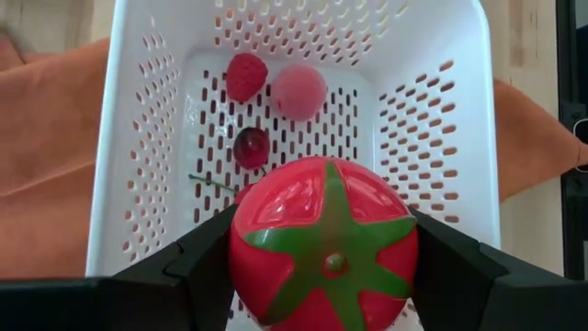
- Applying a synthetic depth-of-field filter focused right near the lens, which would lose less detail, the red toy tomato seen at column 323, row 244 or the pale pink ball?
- The red toy tomato
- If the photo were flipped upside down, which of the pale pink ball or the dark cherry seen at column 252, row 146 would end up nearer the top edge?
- The dark cherry
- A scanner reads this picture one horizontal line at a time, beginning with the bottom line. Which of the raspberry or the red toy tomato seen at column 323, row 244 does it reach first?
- The red toy tomato
